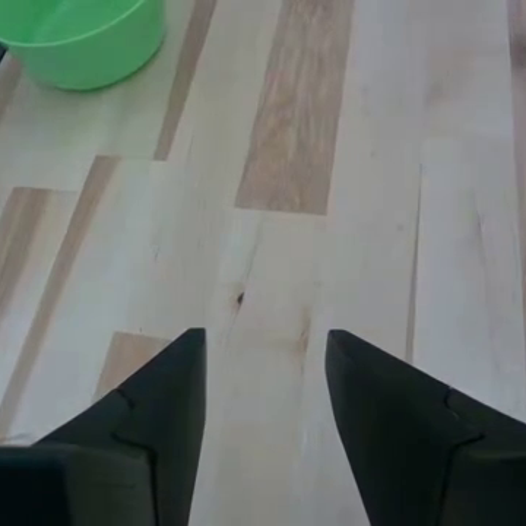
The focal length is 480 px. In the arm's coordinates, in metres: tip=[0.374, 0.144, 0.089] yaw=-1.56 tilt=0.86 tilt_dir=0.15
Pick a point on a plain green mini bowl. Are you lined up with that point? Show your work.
Plain green mini bowl: at (81, 41)
Where the gripper would land, going straight down: (284, 427)
Gap right in the picture ≈ -0.097 m
Gap up in the picture ≈ 0.193 m
Picture right, in the arm's axes = (cos(yaw), sin(yaw)) = (cos(-1.56), sin(-1.56)) = (0.011, -1.000)
Picture up, in the arm's axes = (-sin(yaw), cos(yaw)) = (1.000, 0.011)
Move = gap right × picture right + gap up × picture up = -0.097 × (0.011, -1.000) + 0.193 × (1.000, 0.011) = (0.192, 0.099) m
New position = tip + move = (0.374, 0.144) + (0.192, 0.099) = (0.566, 0.243) m
Distance to move = √(0.192² + 0.099²) = 0.216 m
Lined up (within 0.02 m)? 0.216 ≥ 0.02, so no
